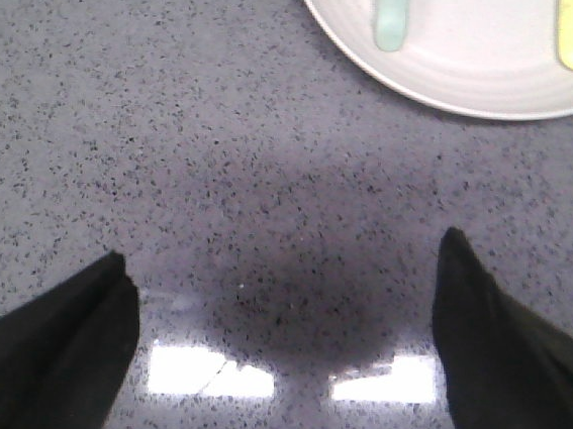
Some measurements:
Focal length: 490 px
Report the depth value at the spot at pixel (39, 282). 26.0 cm.
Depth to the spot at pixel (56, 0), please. 28.9 cm.
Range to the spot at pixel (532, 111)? 24.3 cm.
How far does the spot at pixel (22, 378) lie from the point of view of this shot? 7.2 cm.
